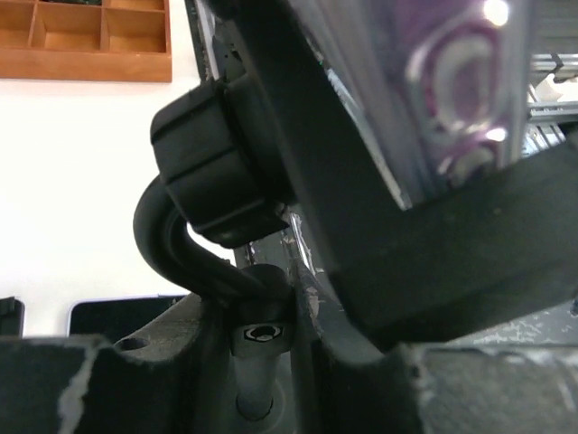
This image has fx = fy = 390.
Q: How much further from the camera does the surface at 231,340 appear to be than the surface at 192,129 in cm?
A: Roughly 4.0 cm
Q: How much further from the camera does the surface at 65,334 appear to be than the phone stand at pixel 174,249 in cm?
A: Roughly 28.8 cm
Q: How much further from the camera does the surface at 15,85 appear to be than the surface at 169,323 in cm?
A: Roughly 40.1 cm
Q: What distance separates the surface at 231,332 from the camera in cm?
A: Roughly 11.3 cm
Q: Depth of the surface at 97,329 from the viewer in cm?
A: Roughly 38.0 cm
Q: how far away is the surface at 231,340 from the phone stand at pixel 174,249
[cm]
A: Roughly 4.1 cm
Q: dist the surface at 192,129 to the surface at 231,332 in cm?
A: Roughly 6.3 cm
